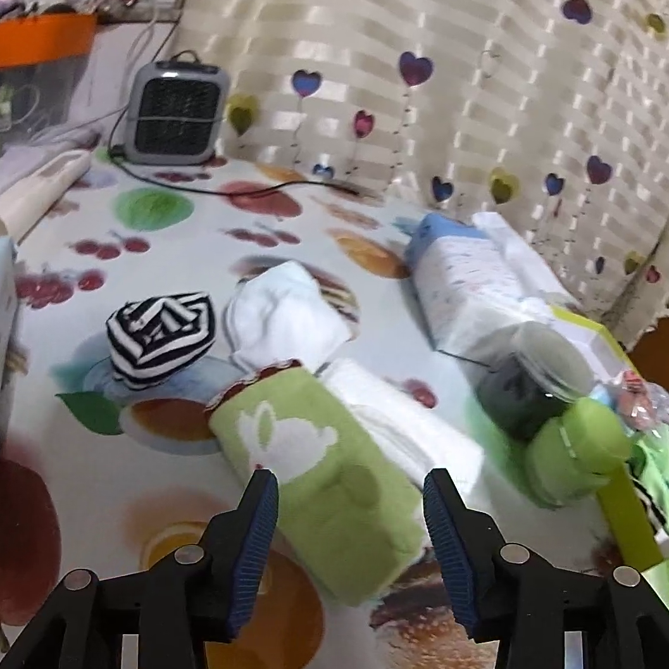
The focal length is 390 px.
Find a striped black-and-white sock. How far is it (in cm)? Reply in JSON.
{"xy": [159, 337], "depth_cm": 18.3}
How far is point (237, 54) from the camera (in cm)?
41.9
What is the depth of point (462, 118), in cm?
54.6
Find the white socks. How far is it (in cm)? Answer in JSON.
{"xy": [286, 318], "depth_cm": 20.8}
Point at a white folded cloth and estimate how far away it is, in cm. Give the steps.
Location: (399, 422)
Opposite edges: (323, 371), (476, 484)
Apparent size = √((476 - 323)² + (484 - 371)²) = 190 px
True size ≈ 10.5 cm
Depth = focal length × true size / apparent size = 390 × 10.5 / 190 = 21.6 cm
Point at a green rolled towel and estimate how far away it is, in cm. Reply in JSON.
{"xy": [325, 461], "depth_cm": 16.1}
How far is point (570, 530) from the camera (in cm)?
21.8
